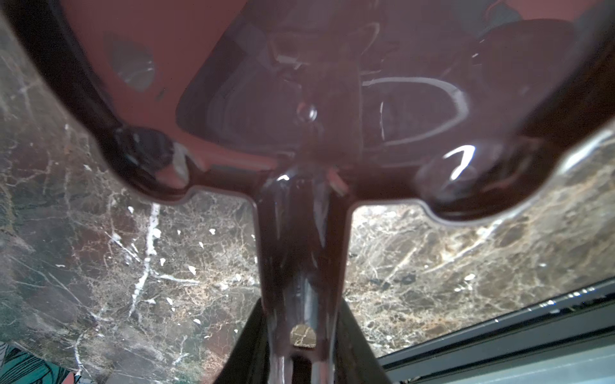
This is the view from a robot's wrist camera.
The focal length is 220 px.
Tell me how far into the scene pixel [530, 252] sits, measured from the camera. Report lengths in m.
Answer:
0.112m.
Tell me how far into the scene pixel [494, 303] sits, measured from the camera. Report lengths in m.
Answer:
0.134m.
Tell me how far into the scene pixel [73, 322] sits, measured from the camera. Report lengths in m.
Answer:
0.240m.
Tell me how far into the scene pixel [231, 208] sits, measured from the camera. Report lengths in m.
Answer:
0.126m.
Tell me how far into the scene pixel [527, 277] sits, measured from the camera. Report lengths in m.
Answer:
0.120m.
